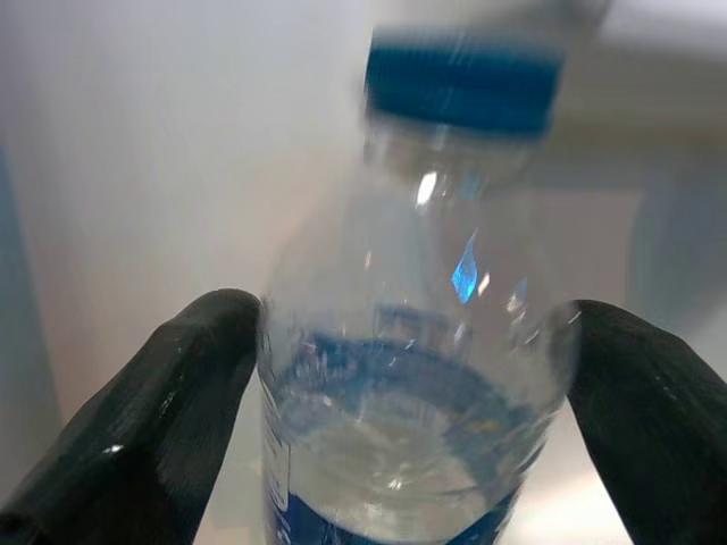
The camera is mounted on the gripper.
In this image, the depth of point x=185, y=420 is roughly 6.7 centimeters.
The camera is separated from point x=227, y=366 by 7.4 centimeters.
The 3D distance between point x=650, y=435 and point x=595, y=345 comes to 1.6 centimeters.
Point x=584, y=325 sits 8.3 centimeters from the camera.
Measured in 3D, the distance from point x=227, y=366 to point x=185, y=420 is 1.0 centimeters.
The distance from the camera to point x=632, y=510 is 7.2 centimeters.
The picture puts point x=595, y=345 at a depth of 7.9 centimeters.
